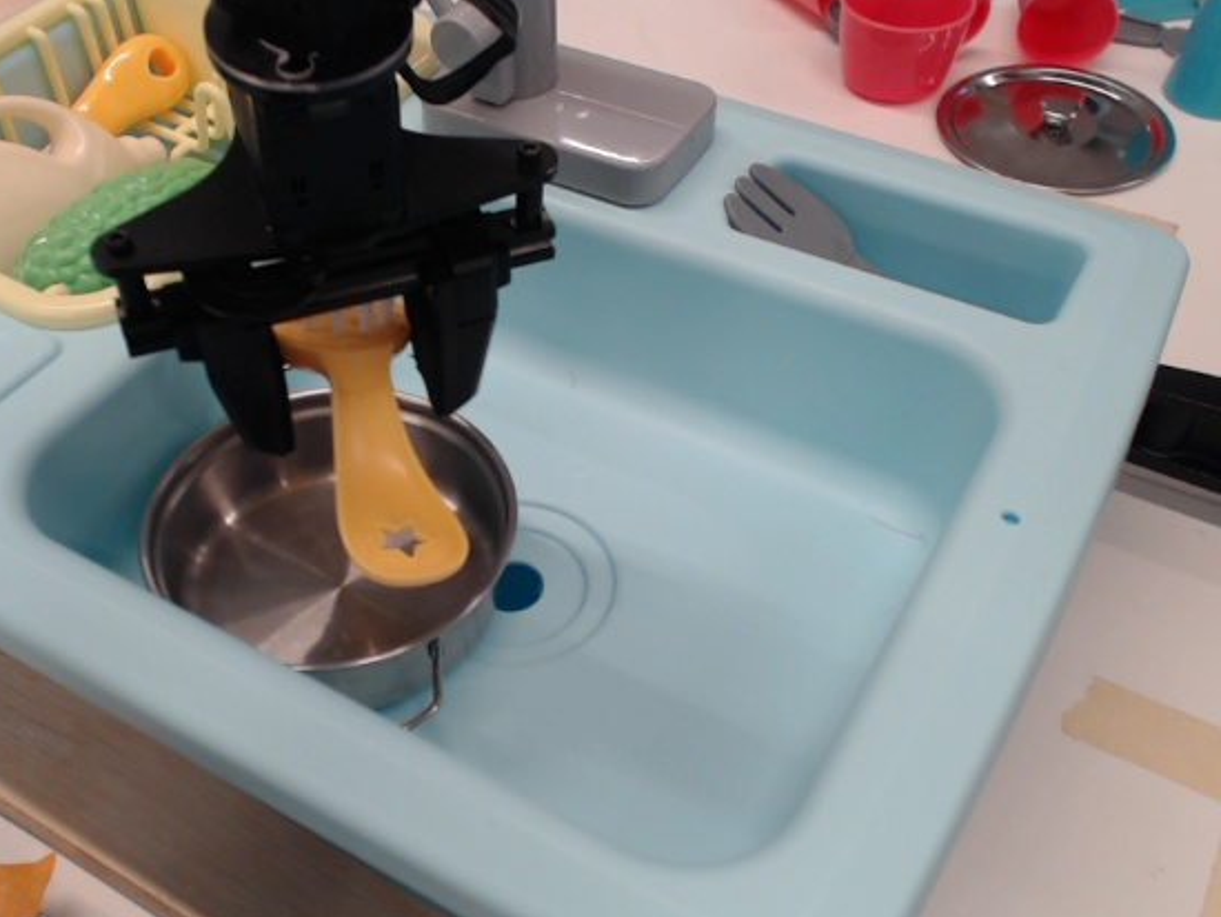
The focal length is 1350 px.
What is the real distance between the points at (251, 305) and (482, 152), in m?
0.06
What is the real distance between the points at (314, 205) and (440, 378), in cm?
7.2
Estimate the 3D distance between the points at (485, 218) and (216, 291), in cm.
6.2
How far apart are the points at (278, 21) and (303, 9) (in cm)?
0.8
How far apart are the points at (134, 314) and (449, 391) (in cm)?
7.8
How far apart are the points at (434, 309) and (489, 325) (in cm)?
1.7
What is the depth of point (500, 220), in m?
0.32
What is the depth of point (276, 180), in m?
0.27
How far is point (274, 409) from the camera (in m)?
0.31
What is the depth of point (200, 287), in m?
0.29
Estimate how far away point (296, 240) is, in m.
0.28
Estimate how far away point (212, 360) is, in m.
0.30
